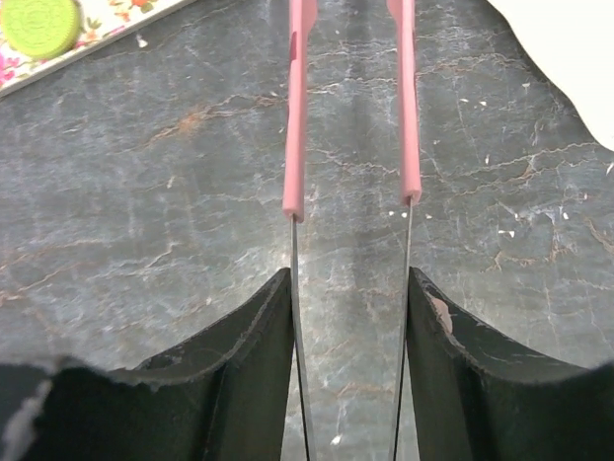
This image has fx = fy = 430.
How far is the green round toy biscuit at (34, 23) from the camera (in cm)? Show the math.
Actual size: about 4.6 cm
Edges: (0, 23), (79, 23)
Apparent size = 79 - 0 = 79 px
Distance from the camera = focal length * actual size / apparent size = 430 * 4.6 / 79 = 25.0 cm
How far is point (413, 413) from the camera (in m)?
0.237
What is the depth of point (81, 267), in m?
0.248
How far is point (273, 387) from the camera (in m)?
0.098
